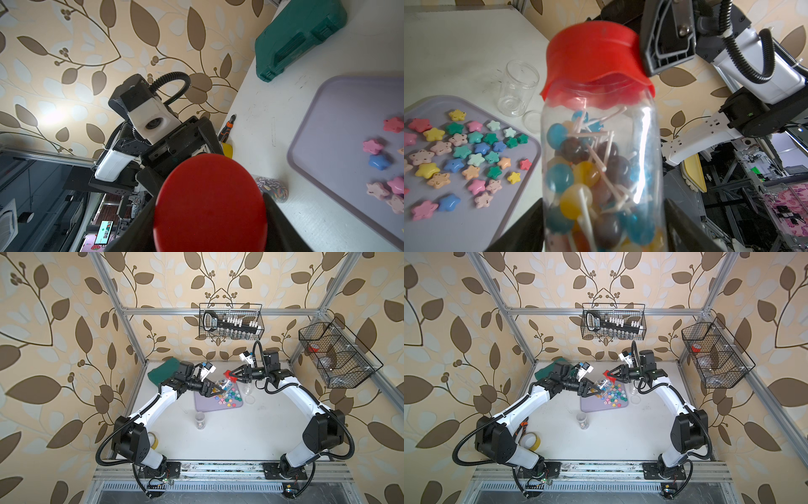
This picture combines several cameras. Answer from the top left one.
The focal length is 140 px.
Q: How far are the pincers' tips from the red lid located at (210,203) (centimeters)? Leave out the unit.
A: 1.1
